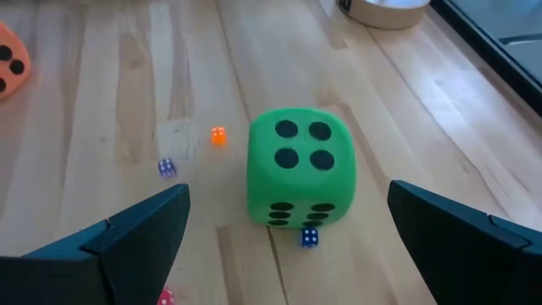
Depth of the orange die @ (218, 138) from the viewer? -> The camera sees the orange die @ (218, 138) at a depth of 28.4 centimetres.
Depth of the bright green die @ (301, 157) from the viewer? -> The camera sees the bright green die @ (301, 157) at a depth of 19.5 centimetres.
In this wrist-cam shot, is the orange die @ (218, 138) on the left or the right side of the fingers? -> With the gripper as reference, the orange die @ (218, 138) sits to the left.
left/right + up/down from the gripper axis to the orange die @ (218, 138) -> To line the gripper up with the orange die @ (218, 138) in its own frame, it should move 6.3 centimetres left and 3.2 centimetres down.
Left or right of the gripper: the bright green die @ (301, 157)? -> The lateral correction needed for the bright green die @ (301, 157) is to the right.
